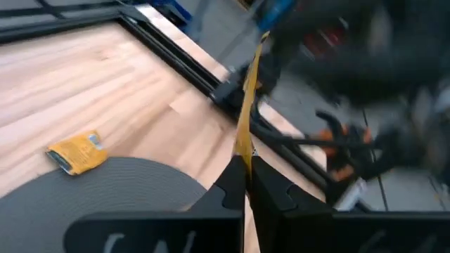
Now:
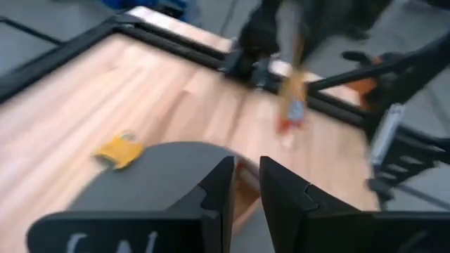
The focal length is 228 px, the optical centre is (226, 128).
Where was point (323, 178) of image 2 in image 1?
hidden
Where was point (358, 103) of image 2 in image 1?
[325, 166]
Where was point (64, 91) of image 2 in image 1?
[35, 65]
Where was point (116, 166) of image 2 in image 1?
[67, 170]
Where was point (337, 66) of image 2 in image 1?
[309, 120]
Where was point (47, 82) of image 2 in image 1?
[17, 48]
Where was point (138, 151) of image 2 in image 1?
[100, 159]
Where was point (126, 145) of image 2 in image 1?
[89, 149]
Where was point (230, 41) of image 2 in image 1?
[226, 70]
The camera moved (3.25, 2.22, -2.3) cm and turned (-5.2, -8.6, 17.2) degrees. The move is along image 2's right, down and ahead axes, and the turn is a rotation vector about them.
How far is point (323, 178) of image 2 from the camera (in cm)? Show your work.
In image 1: hidden, so can't triangulate
Estimated depth ≈ 47.3 cm
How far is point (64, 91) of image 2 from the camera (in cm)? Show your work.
In image 1: (35, 65)
Lens distortion: small
Corrected for the turn = (35, 65) rotated by (5.2, 8.6, -17.2) degrees = (73, 100)
Shift in x = 73 − 64 = 9 px, too small to triangulate
Estimated depth ≈ 44.8 cm
